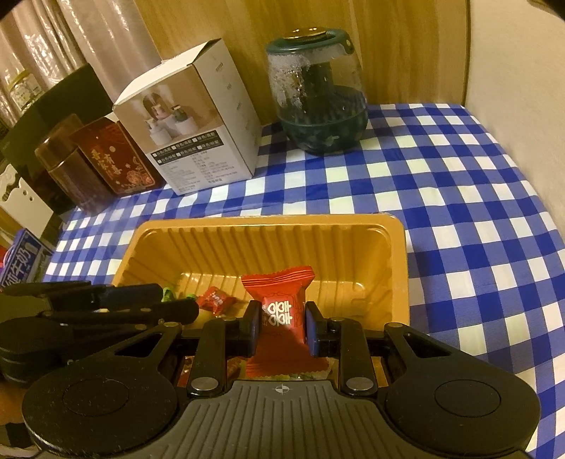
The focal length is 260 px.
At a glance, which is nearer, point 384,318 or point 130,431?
point 130,431

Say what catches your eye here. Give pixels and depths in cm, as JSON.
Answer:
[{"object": "orange tray", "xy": [268, 226], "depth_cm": 22.3}, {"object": "red snack packet", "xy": [281, 311], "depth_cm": 13.0}]

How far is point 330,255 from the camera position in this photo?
227 millimetres

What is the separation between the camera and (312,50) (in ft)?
0.767

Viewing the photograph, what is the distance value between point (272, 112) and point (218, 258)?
0.290 meters

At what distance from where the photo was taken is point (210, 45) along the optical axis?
269 millimetres

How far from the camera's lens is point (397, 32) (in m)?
0.281

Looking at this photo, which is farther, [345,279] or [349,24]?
[349,24]

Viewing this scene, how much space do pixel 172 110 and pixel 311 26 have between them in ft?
0.783

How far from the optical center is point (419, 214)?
0.264m

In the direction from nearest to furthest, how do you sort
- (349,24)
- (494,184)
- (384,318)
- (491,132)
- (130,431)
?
(130,431), (384,318), (494,184), (349,24), (491,132)

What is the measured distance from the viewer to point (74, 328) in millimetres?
93

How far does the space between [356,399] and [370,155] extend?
0.341 m

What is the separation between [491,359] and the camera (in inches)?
6.34

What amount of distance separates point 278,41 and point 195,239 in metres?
0.261

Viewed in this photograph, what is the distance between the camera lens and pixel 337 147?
33.8cm

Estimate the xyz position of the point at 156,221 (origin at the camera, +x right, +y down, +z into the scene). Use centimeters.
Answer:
(-14.1, -2.5, 27.2)

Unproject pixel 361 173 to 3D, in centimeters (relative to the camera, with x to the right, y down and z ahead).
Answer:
(10.1, -8.9, 31.9)
